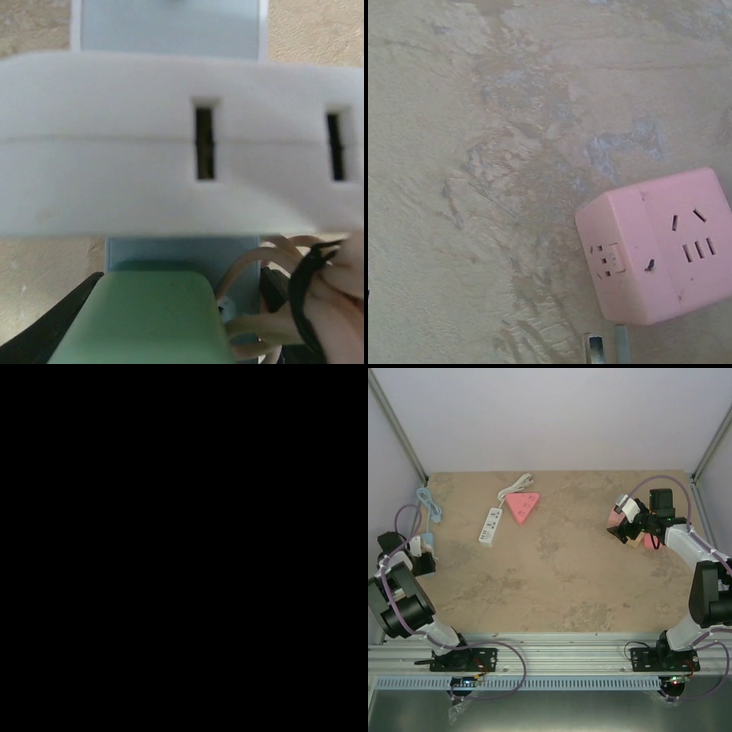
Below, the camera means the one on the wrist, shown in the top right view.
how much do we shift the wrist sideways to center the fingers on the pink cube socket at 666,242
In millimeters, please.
Just about 51 millimeters right.
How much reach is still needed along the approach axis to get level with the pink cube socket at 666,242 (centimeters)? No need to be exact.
7 centimeters more.
